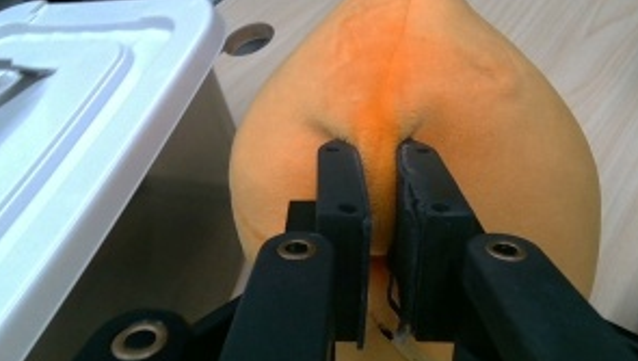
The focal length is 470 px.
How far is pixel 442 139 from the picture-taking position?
11.1 centimetres

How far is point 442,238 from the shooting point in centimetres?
7.6

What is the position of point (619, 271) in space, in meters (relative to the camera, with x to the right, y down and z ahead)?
(0.145, 0.044, 0.223)

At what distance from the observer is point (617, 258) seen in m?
0.227

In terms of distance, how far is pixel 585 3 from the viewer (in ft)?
1.136

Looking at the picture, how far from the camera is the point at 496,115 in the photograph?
0.115m

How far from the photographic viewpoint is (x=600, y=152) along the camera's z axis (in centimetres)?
26.5

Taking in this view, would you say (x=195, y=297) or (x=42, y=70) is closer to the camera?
(x=42, y=70)

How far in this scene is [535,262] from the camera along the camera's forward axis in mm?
68

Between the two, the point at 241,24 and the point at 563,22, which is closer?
the point at 563,22

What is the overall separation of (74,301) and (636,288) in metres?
0.241

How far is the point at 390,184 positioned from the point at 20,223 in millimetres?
122

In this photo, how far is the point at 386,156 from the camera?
0.332 ft

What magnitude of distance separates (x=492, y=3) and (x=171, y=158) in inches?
11.73

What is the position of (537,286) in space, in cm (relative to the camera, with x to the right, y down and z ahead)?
(2.9, 1.4, 6.3)

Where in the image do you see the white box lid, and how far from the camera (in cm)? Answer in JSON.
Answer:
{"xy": [14, 141], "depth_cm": 18.7}

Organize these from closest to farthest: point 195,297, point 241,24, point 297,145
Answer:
point 297,145 → point 195,297 → point 241,24

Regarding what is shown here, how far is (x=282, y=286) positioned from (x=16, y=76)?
0.720 feet

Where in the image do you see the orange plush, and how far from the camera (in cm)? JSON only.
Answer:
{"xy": [437, 111], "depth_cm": 11.0}
